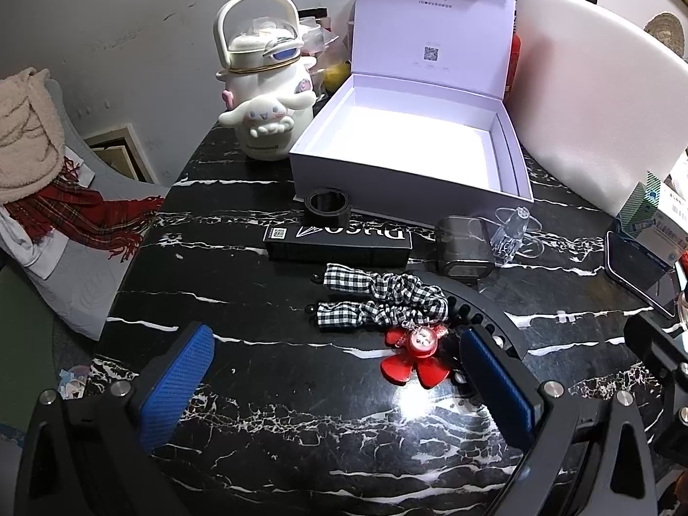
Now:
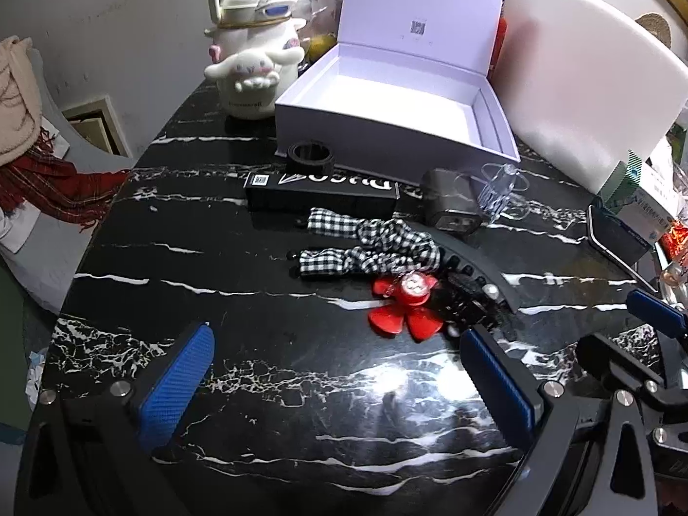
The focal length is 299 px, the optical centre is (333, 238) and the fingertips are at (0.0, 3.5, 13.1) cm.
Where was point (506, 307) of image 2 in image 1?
[513, 352]
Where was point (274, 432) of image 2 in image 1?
[293, 467]
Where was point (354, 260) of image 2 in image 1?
[367, 314]
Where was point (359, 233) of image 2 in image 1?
[372, 289]
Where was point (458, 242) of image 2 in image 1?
[469, 290]
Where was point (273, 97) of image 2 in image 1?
[289, 141]
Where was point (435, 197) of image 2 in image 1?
[449, 240]
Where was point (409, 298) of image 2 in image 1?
[418, 351]
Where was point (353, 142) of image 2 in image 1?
[368, 189]
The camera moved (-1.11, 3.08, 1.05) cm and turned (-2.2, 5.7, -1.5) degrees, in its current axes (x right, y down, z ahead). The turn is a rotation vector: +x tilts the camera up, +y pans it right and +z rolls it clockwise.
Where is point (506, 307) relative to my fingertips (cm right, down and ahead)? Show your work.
Same point in image 1: (513, 352)
Lens distortion: too large to triangulate
Depth by eye: about 17.9 cm
Right of the camera: about 12.0 cm
Down from the camera: about 4.8 cm
Offset = (right, down, depth) - fingertips = (12.0, 4.8, 17.9) - (0.0, 3.5, 13.1) = (12.0, 1.3, 4.8) cm
Between the fingers? no
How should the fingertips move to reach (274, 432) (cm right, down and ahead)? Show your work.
Same point in image 1: (293, 467)
Lens distortion: too large to triangulate
Depth by eye: about 14.1 cm
Right of the camera: about -3.3 cm
Down from the camera: about 10.9 cm
Offset = (right, down, depth) - fingertips = (-3.3, 10.9, 14.1) - (0.0, 3.5, 13.1) = (-3.3, 7.4, 1.0) cm
Between the fingers? no
